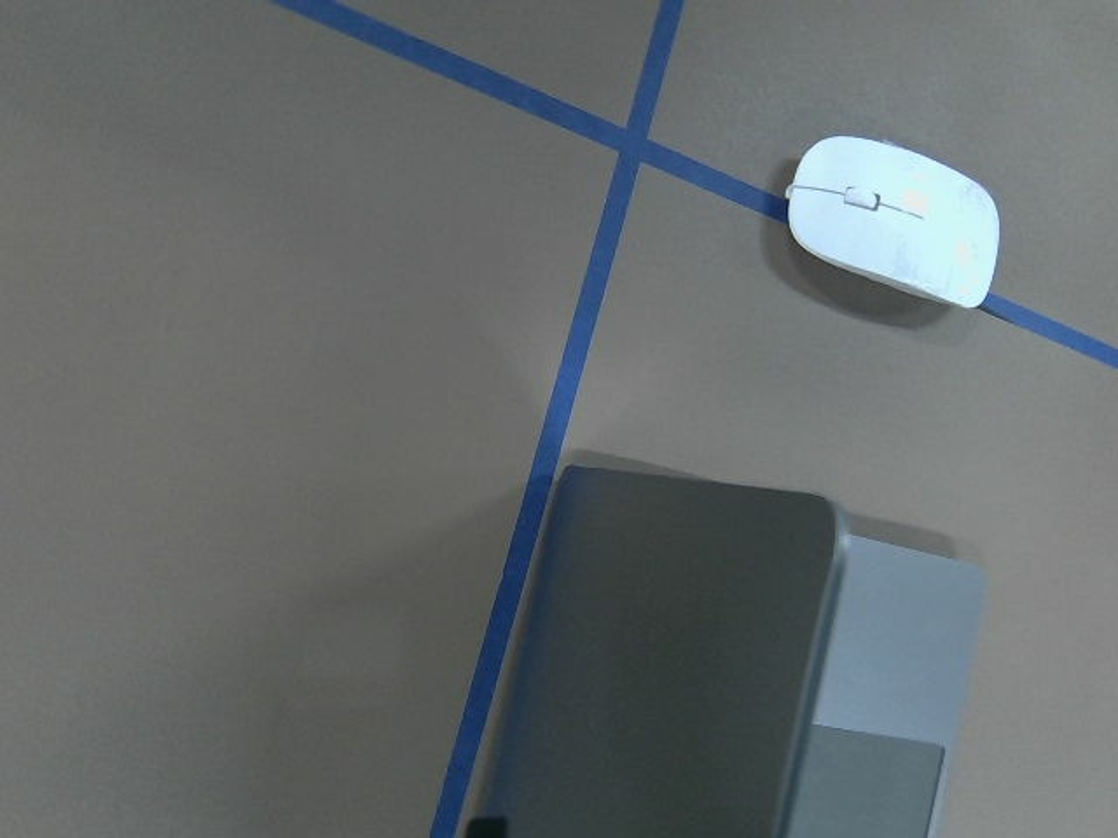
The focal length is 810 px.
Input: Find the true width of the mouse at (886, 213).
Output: The width across the mouse at (886, 213) works out to 2.3 in.
